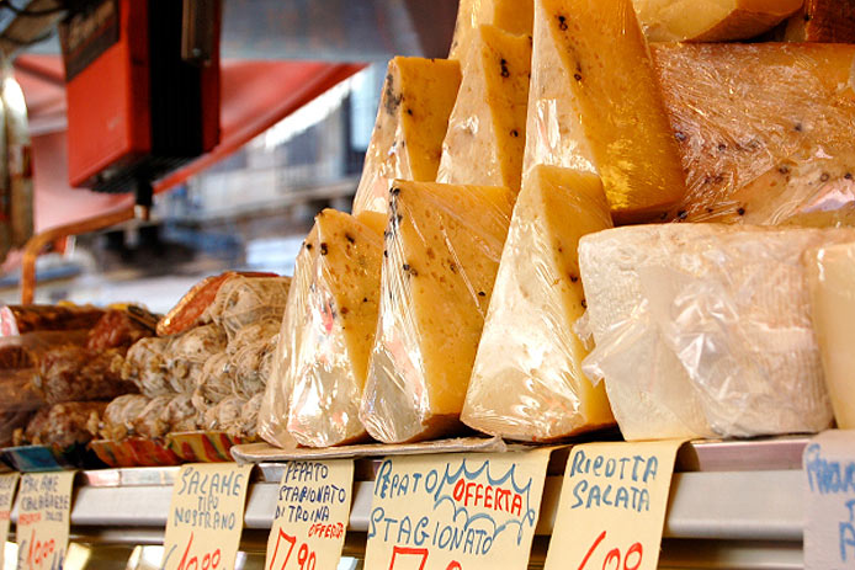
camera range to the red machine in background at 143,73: 2.256 meters
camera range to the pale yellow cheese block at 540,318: 1.093 meters
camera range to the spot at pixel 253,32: 2.826 meters
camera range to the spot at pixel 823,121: 1.164 meters
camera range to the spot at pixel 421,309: 1.138 meters
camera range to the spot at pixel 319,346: 1.217 meters
